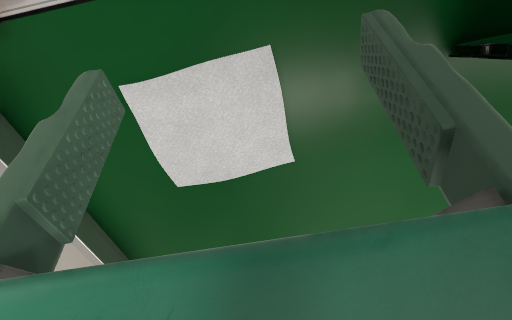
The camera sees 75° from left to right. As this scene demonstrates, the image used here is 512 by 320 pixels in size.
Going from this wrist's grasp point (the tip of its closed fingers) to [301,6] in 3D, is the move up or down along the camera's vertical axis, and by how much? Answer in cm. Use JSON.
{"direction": "up", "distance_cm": 8.8}

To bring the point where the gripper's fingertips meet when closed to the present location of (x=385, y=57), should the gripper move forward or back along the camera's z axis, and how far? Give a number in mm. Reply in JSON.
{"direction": "back", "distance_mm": 32}

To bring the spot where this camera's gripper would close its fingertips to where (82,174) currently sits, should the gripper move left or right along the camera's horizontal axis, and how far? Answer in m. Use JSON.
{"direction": "left", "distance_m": 0.049}

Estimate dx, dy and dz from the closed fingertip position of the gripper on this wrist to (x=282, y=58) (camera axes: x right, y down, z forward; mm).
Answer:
(34, -54, 169)

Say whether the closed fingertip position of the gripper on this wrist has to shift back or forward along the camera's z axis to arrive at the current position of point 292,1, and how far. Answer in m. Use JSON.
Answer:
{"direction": "forward", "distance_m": 0.135}

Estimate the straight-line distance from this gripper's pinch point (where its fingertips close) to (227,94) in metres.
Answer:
0.194

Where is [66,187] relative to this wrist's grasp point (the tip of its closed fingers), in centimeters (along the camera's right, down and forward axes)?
(-4.9, 4.7, -3.6)

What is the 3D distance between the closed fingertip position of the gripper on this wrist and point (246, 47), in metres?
0.172

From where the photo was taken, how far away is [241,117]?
0.352 meters

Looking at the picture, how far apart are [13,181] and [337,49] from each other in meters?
0.277

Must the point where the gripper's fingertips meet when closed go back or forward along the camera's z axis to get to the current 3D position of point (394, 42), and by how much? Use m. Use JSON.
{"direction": "back", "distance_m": 0.033}

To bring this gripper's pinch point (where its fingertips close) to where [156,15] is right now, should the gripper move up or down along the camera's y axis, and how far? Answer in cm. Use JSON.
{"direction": "up", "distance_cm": 8.0}

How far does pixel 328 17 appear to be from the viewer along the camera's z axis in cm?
28.6

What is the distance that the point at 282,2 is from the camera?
0.276m

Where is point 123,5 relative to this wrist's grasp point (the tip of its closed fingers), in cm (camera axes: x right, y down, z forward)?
(-9.7, -8.5, 13.1)

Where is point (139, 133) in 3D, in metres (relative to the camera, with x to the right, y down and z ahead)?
(-0.124, -0.028, 0.360)

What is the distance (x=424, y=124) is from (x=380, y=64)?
3.7 centimetres

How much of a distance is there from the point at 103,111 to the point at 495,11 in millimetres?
328

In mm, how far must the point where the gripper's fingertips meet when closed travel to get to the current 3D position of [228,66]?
178

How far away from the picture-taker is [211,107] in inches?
13.44
